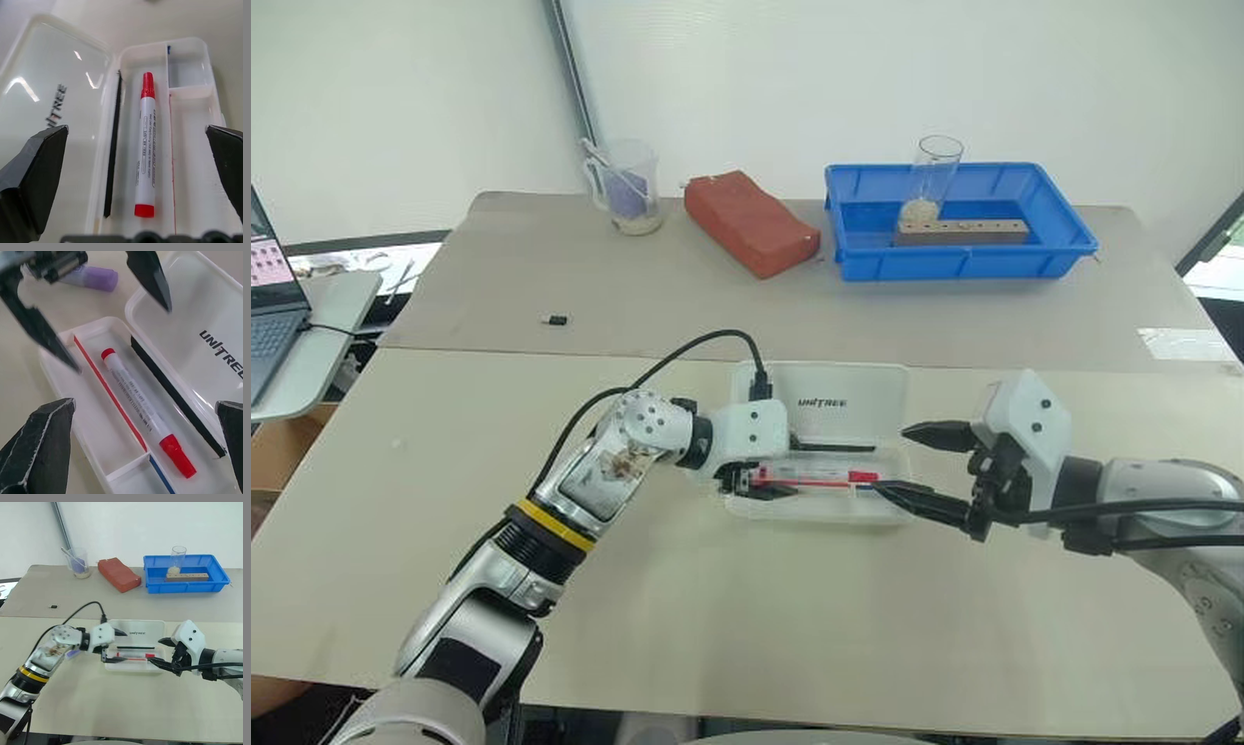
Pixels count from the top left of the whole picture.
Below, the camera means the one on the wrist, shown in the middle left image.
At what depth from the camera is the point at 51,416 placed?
0.257 ft

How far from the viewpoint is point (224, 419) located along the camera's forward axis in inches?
3.86

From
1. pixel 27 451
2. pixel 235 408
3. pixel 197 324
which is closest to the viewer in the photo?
pixel 27 451

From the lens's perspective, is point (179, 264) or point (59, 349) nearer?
point (59, 349)

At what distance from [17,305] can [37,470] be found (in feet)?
0.446

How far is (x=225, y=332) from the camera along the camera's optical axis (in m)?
0.215

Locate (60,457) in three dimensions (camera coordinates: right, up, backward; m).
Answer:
(-0.019, -0.026, -0.084)

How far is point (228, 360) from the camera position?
21.4cm

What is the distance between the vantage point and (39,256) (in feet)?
0.581

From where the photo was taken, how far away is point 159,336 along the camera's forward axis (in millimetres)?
258

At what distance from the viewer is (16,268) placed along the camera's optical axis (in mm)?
173

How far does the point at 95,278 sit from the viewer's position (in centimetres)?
31.2

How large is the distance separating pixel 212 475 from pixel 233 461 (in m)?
0.126

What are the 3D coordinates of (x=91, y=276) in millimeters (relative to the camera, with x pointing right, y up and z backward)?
(-33, 109, -312)

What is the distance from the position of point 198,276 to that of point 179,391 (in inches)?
3.91

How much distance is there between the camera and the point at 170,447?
0.684 feet

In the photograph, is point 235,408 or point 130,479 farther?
point 130,479

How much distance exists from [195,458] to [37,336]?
0.485 feet

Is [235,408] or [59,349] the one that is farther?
[59,349]

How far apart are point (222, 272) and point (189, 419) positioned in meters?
0.121

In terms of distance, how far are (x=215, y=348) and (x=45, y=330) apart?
0.132 m

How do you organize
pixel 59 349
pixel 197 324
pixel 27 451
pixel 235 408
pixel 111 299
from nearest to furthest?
pixel 27 451
pixel 235 408
pixel 59 349
pixel 197 324
pixel 111 299

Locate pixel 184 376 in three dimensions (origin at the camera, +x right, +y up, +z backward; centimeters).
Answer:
(5.6, -0.4, -24.1)
